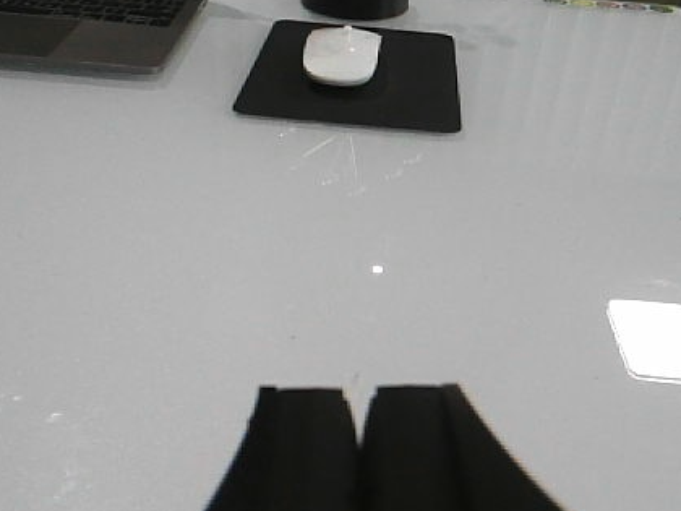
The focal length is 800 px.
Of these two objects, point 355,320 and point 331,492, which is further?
point 355,320

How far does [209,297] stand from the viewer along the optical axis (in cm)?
38.9

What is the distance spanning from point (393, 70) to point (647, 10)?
0.350 metres

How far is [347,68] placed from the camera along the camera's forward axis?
59.3 cm

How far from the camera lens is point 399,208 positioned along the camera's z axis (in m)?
0.469

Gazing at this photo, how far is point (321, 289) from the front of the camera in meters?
0.399

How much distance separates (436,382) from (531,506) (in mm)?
271

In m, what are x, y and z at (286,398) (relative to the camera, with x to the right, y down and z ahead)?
(-0.007, 0.020, 0.110)

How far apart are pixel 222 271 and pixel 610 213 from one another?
0.235m

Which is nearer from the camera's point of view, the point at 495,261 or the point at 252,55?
the point at 495,261

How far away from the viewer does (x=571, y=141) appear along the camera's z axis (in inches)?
21.84

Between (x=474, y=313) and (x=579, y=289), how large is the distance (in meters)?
0.063

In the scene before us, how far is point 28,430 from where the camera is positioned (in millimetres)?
315

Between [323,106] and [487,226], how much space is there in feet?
0.580

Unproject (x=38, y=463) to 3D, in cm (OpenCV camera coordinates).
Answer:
(-11.2, 7.7, 30.2)

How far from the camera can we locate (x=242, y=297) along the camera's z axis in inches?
15.38

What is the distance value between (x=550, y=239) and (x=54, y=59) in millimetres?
387

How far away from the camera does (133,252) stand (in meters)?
0.416

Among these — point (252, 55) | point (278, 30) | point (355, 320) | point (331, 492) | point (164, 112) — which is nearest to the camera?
point (331, 492)

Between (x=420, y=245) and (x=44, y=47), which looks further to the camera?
(x=44, y=47)

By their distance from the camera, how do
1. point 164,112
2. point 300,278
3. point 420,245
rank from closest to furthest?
point 300,278, point 420,245, point 164,112

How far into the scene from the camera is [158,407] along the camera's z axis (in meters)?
0.328

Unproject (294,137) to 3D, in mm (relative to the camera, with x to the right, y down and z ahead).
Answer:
(-31, -80, 535)
